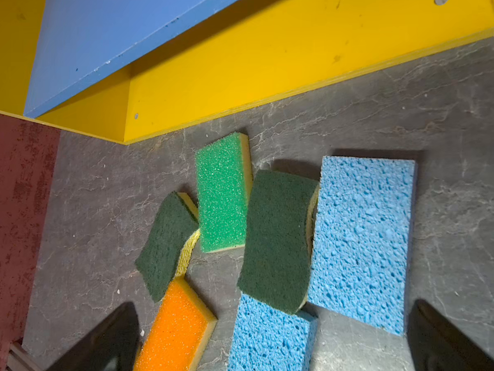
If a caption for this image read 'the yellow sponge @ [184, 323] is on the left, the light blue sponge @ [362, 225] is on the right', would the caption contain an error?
no

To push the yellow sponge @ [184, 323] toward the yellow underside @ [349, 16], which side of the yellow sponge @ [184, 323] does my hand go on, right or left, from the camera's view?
left

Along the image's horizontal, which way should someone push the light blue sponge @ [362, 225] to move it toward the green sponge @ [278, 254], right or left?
left

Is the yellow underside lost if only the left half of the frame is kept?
yes

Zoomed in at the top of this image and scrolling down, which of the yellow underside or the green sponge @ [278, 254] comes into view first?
the yellow underside

